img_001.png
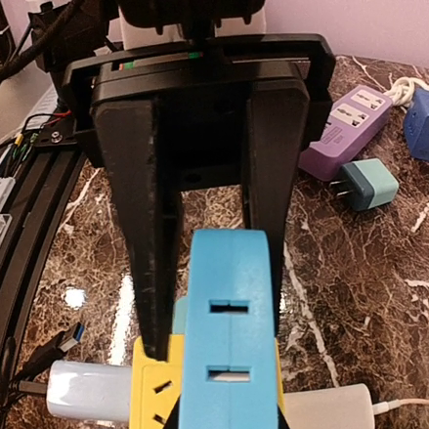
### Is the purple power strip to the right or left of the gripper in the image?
Right

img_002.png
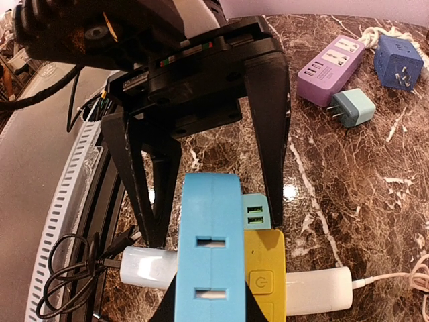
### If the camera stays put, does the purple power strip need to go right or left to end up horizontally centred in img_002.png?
Left

